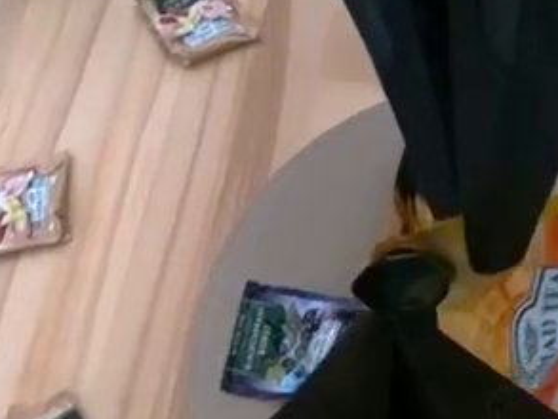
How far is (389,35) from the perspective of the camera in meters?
0.104

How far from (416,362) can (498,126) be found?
39 millimetres

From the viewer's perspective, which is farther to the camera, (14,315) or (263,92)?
(263,92)

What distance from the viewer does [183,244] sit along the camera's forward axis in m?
0.385

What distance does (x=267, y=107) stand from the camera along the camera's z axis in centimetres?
41.5

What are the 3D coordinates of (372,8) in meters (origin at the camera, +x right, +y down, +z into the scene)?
(0.016, -0.034, 0.105)

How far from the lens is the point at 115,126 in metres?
0.424

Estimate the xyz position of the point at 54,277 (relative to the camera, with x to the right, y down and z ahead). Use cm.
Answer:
(-13.5, 4.2, 38.7)

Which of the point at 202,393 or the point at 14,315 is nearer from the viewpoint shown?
the point at 202,393

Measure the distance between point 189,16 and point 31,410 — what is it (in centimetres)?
27.6

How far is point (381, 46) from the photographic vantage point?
10.6 centimetres

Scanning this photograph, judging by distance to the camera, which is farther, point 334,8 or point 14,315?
point 334,8

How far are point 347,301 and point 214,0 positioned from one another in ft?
0.785

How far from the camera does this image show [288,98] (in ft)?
1.365

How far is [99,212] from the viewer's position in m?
0.400

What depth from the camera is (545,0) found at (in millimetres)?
87

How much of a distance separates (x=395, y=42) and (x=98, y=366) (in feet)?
1.017

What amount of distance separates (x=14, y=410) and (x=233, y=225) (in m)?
0.162

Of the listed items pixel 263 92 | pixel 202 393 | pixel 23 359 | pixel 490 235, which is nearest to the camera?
pixel 490 235

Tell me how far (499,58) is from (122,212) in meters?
0.336

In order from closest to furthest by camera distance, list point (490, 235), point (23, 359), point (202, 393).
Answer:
point (490, 235) < point (202, 393) < point (23, 359)

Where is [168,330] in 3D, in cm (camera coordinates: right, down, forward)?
(-6.3, 7.1, 36.5)

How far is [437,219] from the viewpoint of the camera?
0.361 ft
